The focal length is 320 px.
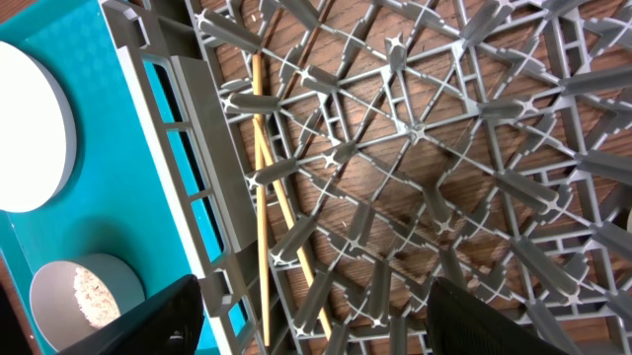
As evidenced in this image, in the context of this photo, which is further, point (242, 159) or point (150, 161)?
point (150, 161)

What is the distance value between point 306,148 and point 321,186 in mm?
36

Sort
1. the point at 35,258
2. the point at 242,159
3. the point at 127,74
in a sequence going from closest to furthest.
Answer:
the point at 127,74
the point at 242,159
the point at 35,258

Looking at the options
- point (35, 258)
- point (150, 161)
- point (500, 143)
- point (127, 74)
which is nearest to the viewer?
point (127, 74)

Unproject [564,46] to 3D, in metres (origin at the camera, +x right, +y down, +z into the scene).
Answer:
(0.156, -0.080, 0.197)

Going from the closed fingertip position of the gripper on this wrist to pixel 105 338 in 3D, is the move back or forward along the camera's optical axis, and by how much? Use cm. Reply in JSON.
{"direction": "back", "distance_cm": 3.6}

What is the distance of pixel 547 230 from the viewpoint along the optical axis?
234 millimetres

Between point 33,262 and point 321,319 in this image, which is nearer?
point 321,319

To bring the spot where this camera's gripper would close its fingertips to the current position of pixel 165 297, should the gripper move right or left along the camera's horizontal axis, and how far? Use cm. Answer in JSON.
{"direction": "left", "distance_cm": 3.5}

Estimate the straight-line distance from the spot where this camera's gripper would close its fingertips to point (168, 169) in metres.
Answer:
0.147

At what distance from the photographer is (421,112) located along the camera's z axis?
0.802 feet

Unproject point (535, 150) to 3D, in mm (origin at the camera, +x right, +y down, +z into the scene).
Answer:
(155, -18, 221)

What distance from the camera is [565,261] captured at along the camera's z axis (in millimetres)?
239

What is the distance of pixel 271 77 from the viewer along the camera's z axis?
0.272m

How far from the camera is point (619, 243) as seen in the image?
0.690 feet

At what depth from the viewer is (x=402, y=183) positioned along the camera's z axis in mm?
264

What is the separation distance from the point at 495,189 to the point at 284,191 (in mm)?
165

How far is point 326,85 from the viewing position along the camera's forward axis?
0.225m

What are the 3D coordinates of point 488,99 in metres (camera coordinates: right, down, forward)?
(0.122, -0.054, 0.222)

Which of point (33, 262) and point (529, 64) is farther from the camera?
point (33, 262)

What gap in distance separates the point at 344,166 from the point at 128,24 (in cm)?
18.6

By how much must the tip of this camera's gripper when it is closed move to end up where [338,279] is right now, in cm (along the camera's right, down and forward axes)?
(2.3, 6.0, 19.8)

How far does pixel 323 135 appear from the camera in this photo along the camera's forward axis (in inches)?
10.42

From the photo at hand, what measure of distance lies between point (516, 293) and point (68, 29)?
49.2 cm

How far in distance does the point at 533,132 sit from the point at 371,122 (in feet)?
0.365

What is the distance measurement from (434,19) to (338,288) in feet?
0.767

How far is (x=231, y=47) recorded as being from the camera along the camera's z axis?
11.06 inches
